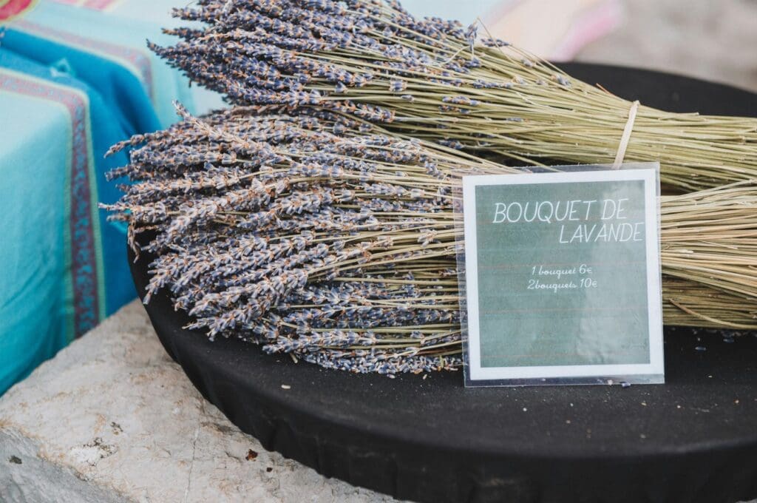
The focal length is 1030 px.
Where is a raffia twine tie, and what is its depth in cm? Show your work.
Pixel: (626, 135)
Edges: (616, 169), (636, 100)
Size in the image = sqrt((636 - 616)^2 + (169 - 100)^2) = 72 px
Real size ≈ 4.4 cm
Distance from the camera = focal length * real size / size in the image = 1030 * 4.4 / 72 = 62.9 cm
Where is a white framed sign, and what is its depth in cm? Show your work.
Pixel: (562, 277)
Edges: (550, 382), (576, 167)
Size in the image = sqrt((576 - 550)^2 + (382 - 167)^2) = 217 px
Real size ≈ 12.3 cm
Distance from the camera = focal length * real size / size in the image = 1030 * 12.3 / 217 = 58.4 cm
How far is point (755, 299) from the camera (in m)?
0.609
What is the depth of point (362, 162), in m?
0.606
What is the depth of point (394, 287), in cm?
60.2
